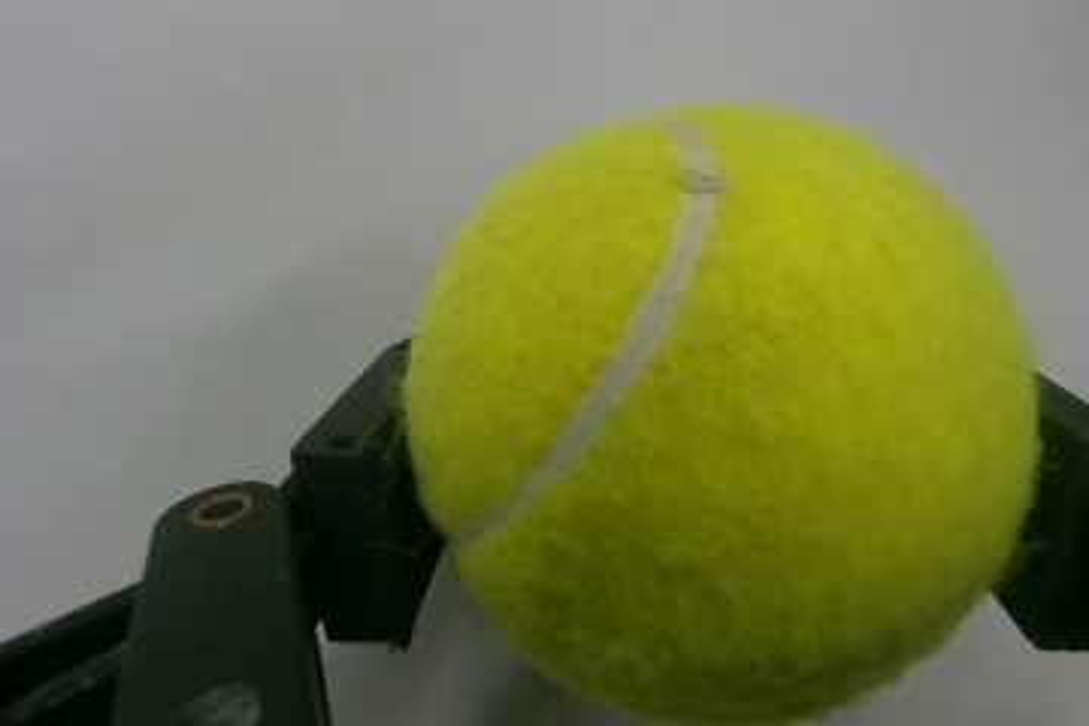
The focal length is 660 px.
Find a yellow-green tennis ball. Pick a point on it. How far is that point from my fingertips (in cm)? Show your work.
Where the fingertips would meet: pixel (675, 375), depth ≈ 11.2 cm
Yellow-green tennis ball: pixel (721, 385), depth ≈ 4.0 cm
Ahead = object depth − fingertip depth = 4.0 − 11.2 = -7.2 cm
Right of the fingertips ≈ -0.4 cm
Down from the fingertips ≈ -0.1 cm
Distance = √(ahead² + right² + down²) = √((-7.2)² + (-0.4)² + (-0.1)²) = 7.2 cm
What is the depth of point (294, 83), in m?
0.133
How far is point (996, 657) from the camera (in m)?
0.119
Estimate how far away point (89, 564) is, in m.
0.101
